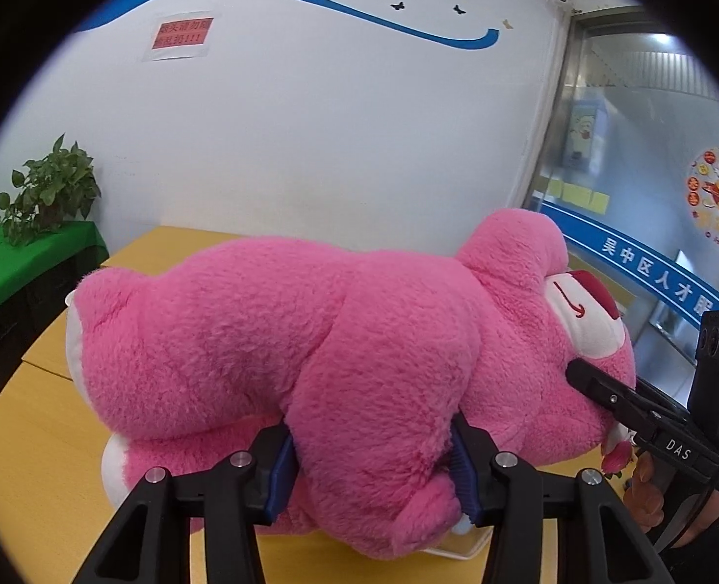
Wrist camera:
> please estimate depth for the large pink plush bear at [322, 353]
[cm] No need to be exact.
The large pink plush bear at [322, 353] sits about 11 centimeters away.
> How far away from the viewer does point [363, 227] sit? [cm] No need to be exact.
The depth is 104 centimeters.
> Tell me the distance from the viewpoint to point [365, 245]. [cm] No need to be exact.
Depth: 107 centimeters.
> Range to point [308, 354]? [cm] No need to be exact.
11 centimeters or so.
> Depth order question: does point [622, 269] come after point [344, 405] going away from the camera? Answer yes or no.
Yes.
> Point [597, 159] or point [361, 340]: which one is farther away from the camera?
point [597, 159]
